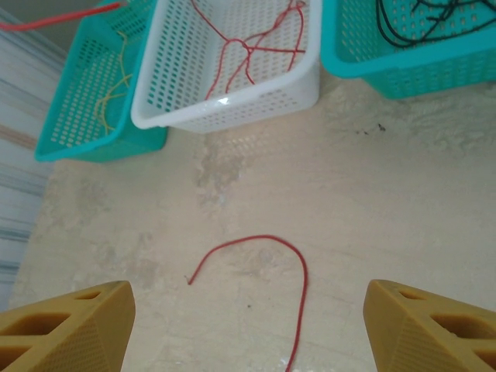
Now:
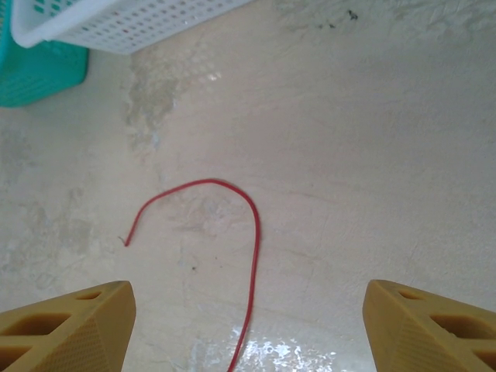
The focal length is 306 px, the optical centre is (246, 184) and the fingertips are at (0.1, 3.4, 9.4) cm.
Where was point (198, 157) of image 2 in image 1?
[257, 217]
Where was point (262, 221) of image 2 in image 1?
[309, 271]
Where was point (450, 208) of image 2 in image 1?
[454, 270]
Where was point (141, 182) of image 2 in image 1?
[206, 233]
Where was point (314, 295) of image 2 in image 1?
[350, 333]
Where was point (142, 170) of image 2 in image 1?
[209, 224]
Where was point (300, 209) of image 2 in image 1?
[340, 264]
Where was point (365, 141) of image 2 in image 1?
[390, 217]
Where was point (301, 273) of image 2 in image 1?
[339, 314]
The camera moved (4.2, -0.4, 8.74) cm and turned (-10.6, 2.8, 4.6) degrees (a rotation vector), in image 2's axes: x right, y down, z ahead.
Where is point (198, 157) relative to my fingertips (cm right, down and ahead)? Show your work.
Match in image 1: (257, 217)
Lens distortion: small
With the camera's turn undone = (257, 217) rotated by (10.6, -2.8, -4.6) degrees = (242, 160)
Shift in x = 242 - 198 = 44 px
Pixels from centre = 242 - 246 = -4 px
Depth = (focal length · move right - pixels from centre · move ahead) / shift = (306 · 4.2 - (-4) · 8.74) / 44 = (1285.2 - (-34.96)) / 44 = 1320.16 / 44 = 30.0 cm
Right of the camera = (x - centre x) · depth / focal length = (198 - 246) · 30.0 / 306 = -4.7 cm
Down from the camera = (y - centre y) · depth / focal length = (157 - 184) · 30.0 / 306 = -2.6 cm
From the fingertips = (right, down, depth) - fingertips = (-4.7, -2.6, 30.0) - (0.1, 3.4, 9.4) = (-4.8, -6.0, 20.6) cm
Between the fingers? no
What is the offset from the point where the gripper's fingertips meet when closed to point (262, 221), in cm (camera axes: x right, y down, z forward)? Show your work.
Match in image 1: (309, 271)
Lens distortion: small
With the camera's turn undone = (309, 271) rotated by (10.6, -2.8, -4.6) degrees = (296, 207)
Shift in x = 296 - 262 = 34 px
Pixels from centre = 296 - 246 = 50 px
Depth = (focal length · move right - pixels from centre · move ahead) / shift = (306 · 4.2 - 50 · 8.74) / 34 = (1285.2 - 437) / 34 = 848.2 / 34 = 24.9 cm
Right of the camera = (x - centre x) · depth / focal length = (262 - 246) · 24.9 / 306 = 1.3 cm
Down from the camera = (y - centre y) · depth / focal length = (221 - 184) · 24.9 / 306 = 3.0 cm
From the fingertips = (right, down, depth) - fingertips = (1.3, 3.0, 24.9) - (0.1, 3.4, 9.4) = (1.2, -0.4, 15.5) cm
Between the fingers? no
